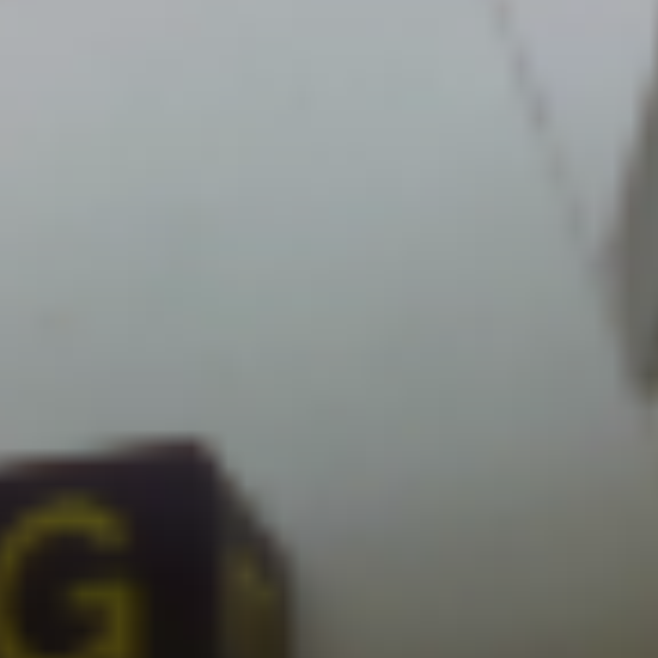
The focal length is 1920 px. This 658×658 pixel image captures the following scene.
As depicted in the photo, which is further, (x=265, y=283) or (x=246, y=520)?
(x=265, y=283)

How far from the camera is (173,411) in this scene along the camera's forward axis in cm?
25.0

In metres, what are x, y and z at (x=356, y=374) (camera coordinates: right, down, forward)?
(0.003, 0.006, 0.246)

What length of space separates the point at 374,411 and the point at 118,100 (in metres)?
0.062

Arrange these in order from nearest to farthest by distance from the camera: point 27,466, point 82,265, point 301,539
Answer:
point 27,466
point 301,539
point 82,265

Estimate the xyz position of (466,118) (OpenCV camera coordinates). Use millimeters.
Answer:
(18, -28, 258)

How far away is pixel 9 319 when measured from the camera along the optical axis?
261mm

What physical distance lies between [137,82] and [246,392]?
0.052 meters

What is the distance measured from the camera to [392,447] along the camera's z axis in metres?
0.241

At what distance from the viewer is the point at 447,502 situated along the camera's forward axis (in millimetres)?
237

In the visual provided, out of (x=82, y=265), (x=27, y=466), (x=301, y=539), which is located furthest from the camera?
(x=82, y=265)

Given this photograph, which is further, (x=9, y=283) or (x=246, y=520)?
(x=9, y=283)

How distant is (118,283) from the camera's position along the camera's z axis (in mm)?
259

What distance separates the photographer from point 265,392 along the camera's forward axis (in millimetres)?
248

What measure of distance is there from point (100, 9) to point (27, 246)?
1.53 inches

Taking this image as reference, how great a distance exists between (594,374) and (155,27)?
0.084 meters

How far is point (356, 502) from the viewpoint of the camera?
0.240 meters

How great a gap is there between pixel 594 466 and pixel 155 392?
0.190ft

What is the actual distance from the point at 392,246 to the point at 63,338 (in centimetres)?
4.6

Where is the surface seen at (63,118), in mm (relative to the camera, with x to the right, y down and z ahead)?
(-38, -30, 272)

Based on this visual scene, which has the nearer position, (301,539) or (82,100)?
(301,539)

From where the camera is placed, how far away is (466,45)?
0.863ft

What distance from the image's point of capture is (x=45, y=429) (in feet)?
0.830
